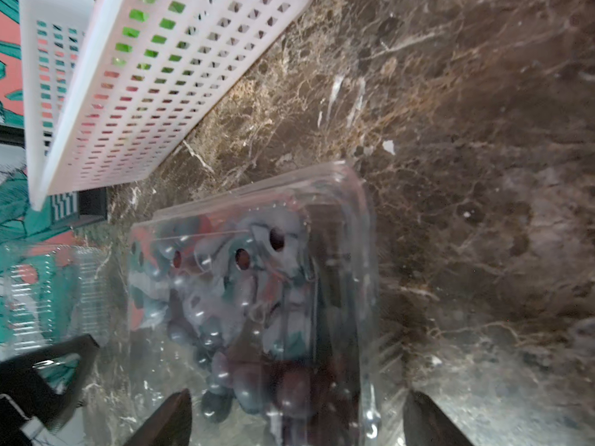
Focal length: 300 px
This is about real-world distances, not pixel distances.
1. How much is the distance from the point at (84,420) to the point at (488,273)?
80.0 cm.
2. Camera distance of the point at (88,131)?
19.9 cm.
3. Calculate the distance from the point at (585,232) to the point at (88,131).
26.3 cm.
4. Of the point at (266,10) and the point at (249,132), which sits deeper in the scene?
The point at (249,132).
